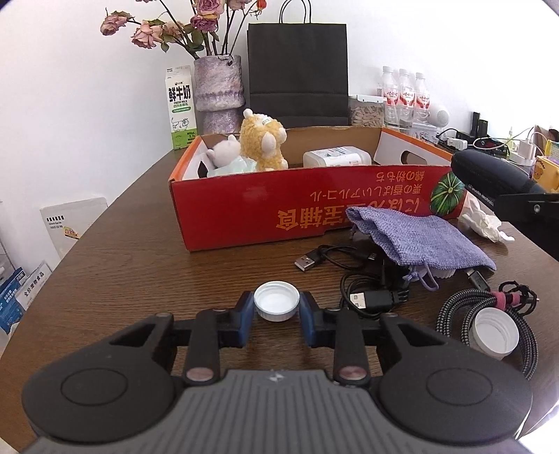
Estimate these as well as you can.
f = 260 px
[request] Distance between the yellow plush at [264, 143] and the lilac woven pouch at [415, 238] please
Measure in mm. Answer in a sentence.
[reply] Taking depth into account, the yellow plush at [264, 143] and the lilac woven pouch at [415, 238] are 206 millimeters apart.
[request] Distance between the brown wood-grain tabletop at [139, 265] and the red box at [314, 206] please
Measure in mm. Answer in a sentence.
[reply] Taking depth into account, the brown wood-grain tabletop at [139, 265] and the red box at [314, 206] are 176 millimeters apart.
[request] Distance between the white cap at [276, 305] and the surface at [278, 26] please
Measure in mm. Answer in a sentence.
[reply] Taking depth into account, the white cap at [276, 305] and the surface at [278, 26] are 674 millimeters apart.
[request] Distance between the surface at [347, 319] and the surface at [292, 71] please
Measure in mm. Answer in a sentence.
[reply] Taking depth into account, the surface at [347, 319] and the surface at [292, 71] are 649 millimeters apart.
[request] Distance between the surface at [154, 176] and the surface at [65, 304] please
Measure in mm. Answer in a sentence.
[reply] Taking depth into account, the surface at [154, 176] and the surface at [65, 304] are 340 millimeters apart.
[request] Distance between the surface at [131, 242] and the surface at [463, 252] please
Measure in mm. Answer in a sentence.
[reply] Taking depth into account, the surface at [131, 242] and the surface at [463, 252] are 331 millimeters apart.
